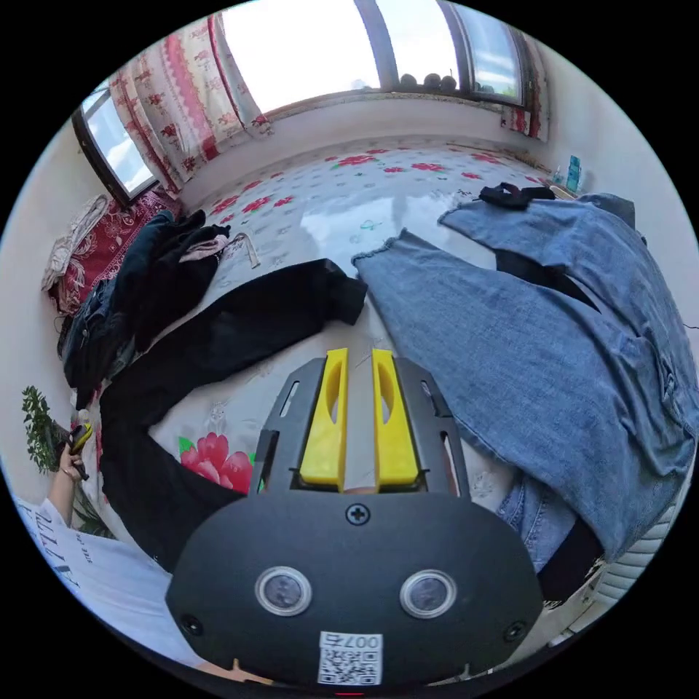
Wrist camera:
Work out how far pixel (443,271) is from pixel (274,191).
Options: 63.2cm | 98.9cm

98.9cm

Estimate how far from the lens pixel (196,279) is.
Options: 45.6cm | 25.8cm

45.6cm

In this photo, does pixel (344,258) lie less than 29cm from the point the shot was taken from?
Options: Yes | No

No

